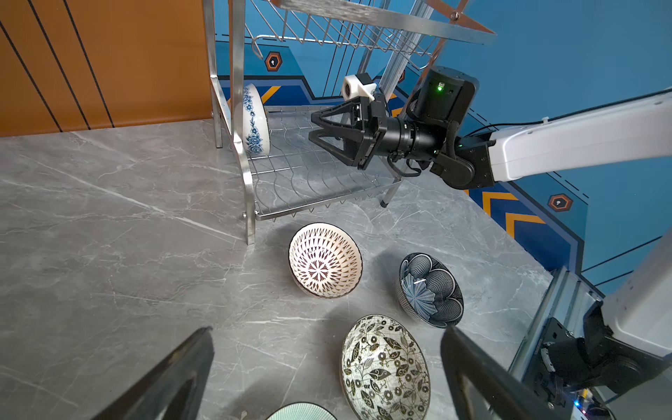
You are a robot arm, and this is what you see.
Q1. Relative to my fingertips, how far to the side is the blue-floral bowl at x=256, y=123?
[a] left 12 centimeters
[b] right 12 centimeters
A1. [a] left 12 centimeters

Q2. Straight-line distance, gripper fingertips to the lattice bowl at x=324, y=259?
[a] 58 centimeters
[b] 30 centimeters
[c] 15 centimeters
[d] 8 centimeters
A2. [b] 30 centimeters

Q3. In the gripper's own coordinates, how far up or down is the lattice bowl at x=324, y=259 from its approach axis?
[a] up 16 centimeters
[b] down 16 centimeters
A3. [b] down 16 centimeters

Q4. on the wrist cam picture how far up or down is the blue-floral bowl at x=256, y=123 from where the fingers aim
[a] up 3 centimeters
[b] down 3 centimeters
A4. [a] up 3 centimeters

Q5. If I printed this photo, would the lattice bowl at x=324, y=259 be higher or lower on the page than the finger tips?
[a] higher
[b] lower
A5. [a] higher

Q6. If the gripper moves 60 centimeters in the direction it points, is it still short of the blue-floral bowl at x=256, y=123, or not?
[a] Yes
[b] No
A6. [b] No

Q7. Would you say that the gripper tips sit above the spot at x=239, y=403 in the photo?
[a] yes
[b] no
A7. [a] yes

